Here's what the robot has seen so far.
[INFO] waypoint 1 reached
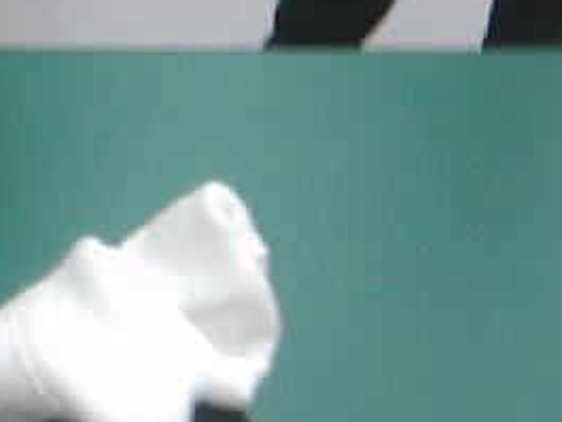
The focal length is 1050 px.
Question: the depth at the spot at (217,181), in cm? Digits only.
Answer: 70.2

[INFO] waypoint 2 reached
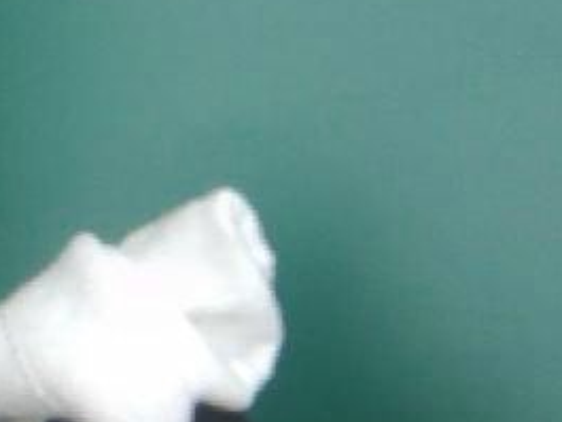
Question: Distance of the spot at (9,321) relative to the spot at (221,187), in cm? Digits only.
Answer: 8.4

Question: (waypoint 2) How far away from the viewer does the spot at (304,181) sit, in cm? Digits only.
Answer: 19.3

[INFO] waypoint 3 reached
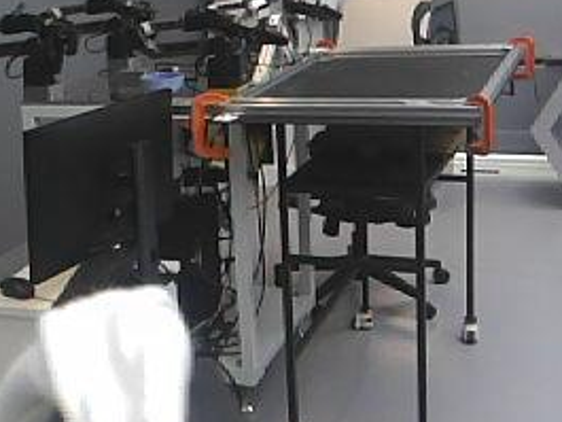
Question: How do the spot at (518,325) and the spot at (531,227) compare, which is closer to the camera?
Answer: spot at (518,325)

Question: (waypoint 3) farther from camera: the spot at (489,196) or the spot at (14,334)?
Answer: spot at (489,196)

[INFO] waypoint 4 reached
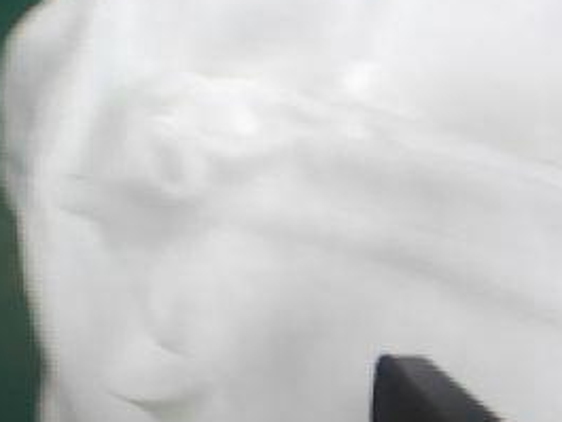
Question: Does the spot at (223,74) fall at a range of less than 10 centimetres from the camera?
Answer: no

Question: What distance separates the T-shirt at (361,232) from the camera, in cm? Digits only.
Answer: 23.0

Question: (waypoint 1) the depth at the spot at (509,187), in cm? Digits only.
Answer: 72.0

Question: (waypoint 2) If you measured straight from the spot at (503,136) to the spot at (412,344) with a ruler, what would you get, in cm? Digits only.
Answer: 4.0

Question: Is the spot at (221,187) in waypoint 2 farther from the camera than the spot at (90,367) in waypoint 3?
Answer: yes

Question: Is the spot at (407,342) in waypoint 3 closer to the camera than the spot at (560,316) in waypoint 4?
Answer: no

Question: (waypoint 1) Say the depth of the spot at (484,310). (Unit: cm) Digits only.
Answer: 66.2

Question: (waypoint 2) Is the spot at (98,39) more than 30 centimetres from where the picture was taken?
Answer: no

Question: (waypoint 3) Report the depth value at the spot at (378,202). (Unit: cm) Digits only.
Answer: 329.5

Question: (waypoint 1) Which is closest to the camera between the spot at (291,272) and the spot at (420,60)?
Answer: spot at (291,272)

